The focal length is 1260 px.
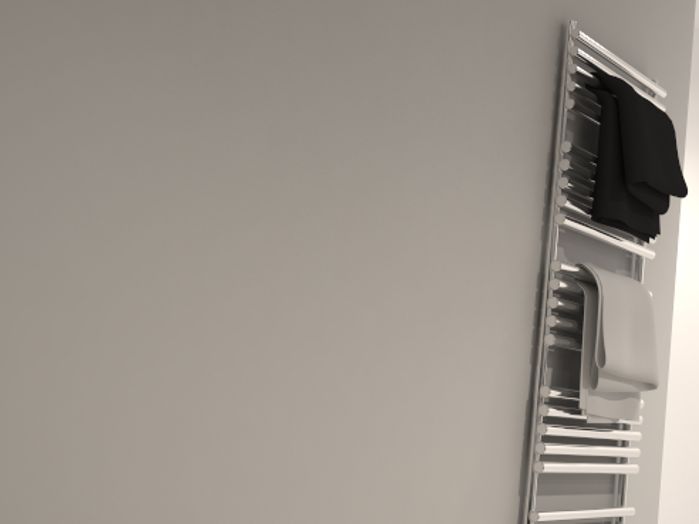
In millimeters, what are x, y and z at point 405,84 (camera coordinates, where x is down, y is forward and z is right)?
(-280, 1978, 88)

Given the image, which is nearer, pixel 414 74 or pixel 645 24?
pixel 414 74

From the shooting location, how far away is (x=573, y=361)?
2.53 metres

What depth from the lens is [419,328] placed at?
6.68ft

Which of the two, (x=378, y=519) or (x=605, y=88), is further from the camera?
(x=605, y=88)

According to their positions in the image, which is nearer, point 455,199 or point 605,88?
point 455,199

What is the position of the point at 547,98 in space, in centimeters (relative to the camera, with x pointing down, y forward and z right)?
(-31, 240, 38)

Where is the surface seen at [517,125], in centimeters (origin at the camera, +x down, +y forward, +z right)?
(-25, 230, 31)

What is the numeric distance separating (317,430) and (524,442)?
668 millimetres

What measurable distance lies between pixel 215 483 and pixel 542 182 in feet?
3.37

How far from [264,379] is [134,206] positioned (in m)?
0.34

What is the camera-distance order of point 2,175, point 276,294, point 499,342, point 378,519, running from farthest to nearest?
point 499,342, point 378,519, point 276,294, point 2,175

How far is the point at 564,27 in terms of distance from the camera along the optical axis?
96.5 inches

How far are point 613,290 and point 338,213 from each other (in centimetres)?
84

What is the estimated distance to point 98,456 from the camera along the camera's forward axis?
146cm

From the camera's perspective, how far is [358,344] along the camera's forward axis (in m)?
1.89

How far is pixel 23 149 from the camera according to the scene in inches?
53.0

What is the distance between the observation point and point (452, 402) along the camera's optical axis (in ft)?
6.99

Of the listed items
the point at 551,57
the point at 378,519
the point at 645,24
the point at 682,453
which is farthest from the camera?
the point at 682,453

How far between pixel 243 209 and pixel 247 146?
0.27ft

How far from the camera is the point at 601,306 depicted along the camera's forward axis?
7.97ft

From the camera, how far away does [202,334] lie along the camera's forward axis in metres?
1.60

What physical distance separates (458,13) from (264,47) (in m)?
0.53
